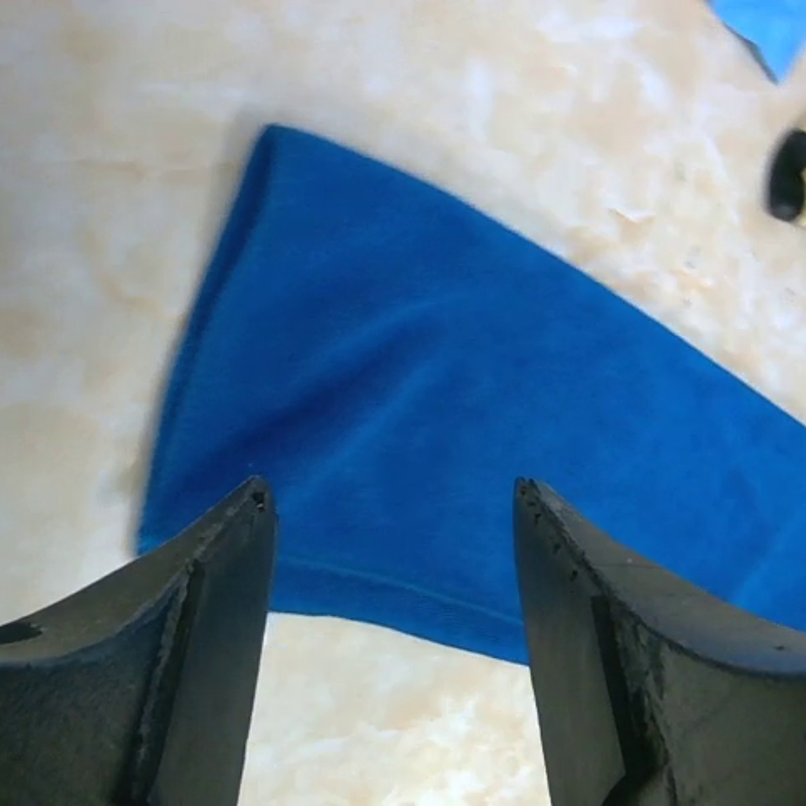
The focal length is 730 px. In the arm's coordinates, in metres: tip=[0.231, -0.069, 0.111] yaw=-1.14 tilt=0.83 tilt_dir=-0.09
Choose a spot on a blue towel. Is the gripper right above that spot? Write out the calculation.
Blue towel: at (413, 365)
Going straight down, the gripper lands at: (249, 418)
Error right in the image: about 0.059 m
Error up in the image: about 0.014 m
Image right, in the arm's axes = (cos(yaw), sin(yaw)) = (cos(-1.14), sin(-1.14)) = (0.418, -0.909)
Image up, in the arm's axes = (-sin(yaw), cos(yaw)) = (0.909, 0.418)
Move = error right * image right + error up * image up = 0.059 * (0.418, -0.909) + 0.014 * (0.909, 0.418) = (0.037, -0.048) m
Target = tip + move = (0.231, -0.069) + (0.037, -0.048) = (0.268, -0.117) m
Length of the move = sqrt(0.037^2 + (-0.048)^2) = 0.061 m
Lined up (within 0.02 m)? 0.061 >= 0.02, so no
